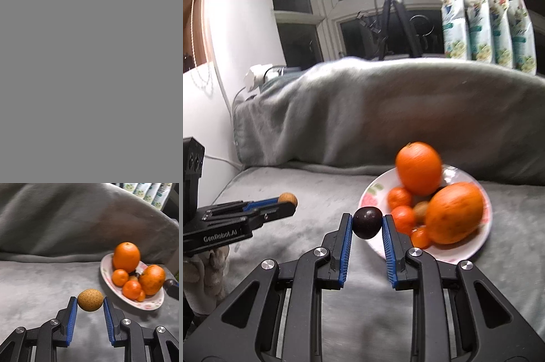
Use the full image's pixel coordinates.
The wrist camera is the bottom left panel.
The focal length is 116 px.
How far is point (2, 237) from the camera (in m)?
0.166
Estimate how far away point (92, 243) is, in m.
0.264
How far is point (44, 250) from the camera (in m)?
0.240
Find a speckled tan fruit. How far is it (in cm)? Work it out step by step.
Location: (90, 299)
Opposite edges: (77, 300), (103, 300)
Size in the image = 103 − 77 = 26 px
True size ≈ 2.7 cm
Depth = focal length × true size ÷ size in the image = 116 × 2.7 ÷ 26 = 12.0 cm
